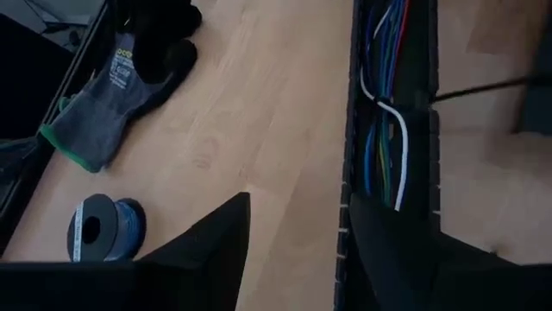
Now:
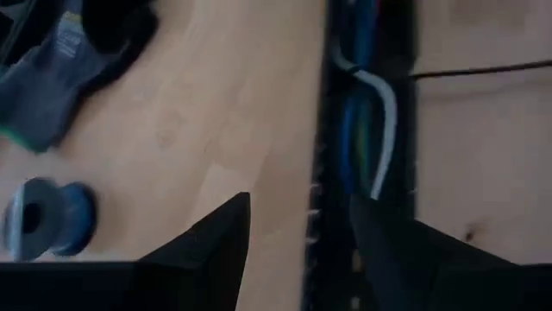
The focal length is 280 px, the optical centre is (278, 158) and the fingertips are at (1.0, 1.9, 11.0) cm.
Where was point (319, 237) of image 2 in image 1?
[347, 253]
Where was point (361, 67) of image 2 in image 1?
[384, 99]
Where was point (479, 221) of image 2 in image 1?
[501, 240]
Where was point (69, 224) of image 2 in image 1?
[121, 236]
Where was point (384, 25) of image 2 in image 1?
[405, 63]
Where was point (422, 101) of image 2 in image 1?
[442, 133]
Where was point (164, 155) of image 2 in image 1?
[202, 175]
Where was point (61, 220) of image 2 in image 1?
[116, 232]
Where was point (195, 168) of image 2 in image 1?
[231, 188]
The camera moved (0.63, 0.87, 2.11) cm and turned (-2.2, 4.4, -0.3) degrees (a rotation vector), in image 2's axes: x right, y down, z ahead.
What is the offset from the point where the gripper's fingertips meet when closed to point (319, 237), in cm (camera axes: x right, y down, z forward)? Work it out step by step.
Same point in image 1: (347, 253)
Lens distortion: small
Corrected for the turn = (347, 253) rotated by (2.2, -4.4, 0.3) degrees = (323, 240)
Parallax in x = 323 − 319 = 4 px, too small to triangulate
Depth ≈ 17.3 cm
Right of the camera = (x − centre x) × depth ÷ focal length = (319 − 278) × 17.3 ÷ 280 = 2.5 cm
Down from the camera = (y − centre y) × depth ÷ focal length = (237 − 158) × 17.3 ÷ 280 = 4.9 cm
Offset = (right, down, depth) − fingertips = (2.5, 4.9, 17.3) − (1.0, 1.9, 11.0) = (1.5, 3.0, 6.3) cm
Between the fingers? no
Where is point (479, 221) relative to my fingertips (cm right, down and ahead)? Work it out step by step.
Same point in image 1: (501, 240)
Lens distortion: small
Corrected for the turn = (501, 240) rotated by (2.2, -4.4, 0.3) degrees = (465, 225)
Parallax in x = 465 − 479 = -14 px
Pixels from centre = 465 − 278 = 187 px
Depth = (focal length × move right − pixels from centre × move ahead) ÷ parallax = (280 × 0.63 − 187 × 2.11) ÷ (-14) = (176.4 − 394.57) ÷ (-14) = -218.17 ÷ (-14) = 15.6 cm
Right of the camera = (x − centre x) × depth ÷ focal length = (479 − 278) × 15.6 ÷ 280 = 11.2 cm
Down from the camera = (y − centre y) × depth ÷ focal length = (221 − 158) × 15.6 ÷ 280 = 3.5 cm
Offset = (right, down, depth) − fingertips = (11.2, 3.5, 15.6) − (1.0, 1.9, 11.0) = (10.2, 1.6, 4.6) cm
Between the fingers? no
